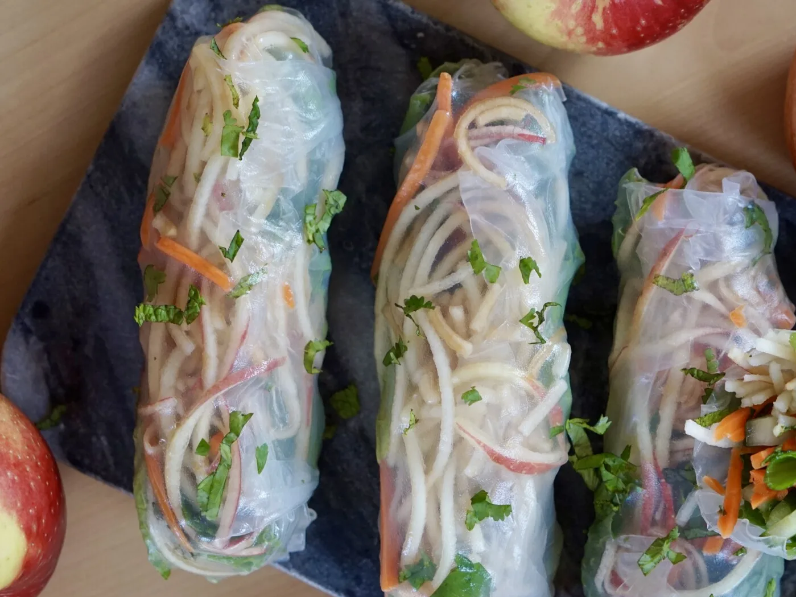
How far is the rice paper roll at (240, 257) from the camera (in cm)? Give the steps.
Opposite edges: (265, 7), (211, 579)
Real span ~ 15.3 cm
Span in the image = sqrt((265 - 211)**2 + (579 - 7)**2) = 575 px
Focal length ~ 2270 px
Depth = focal length * real span / span in the image = 2270 * 15.3 / 575 = 60.4 cm
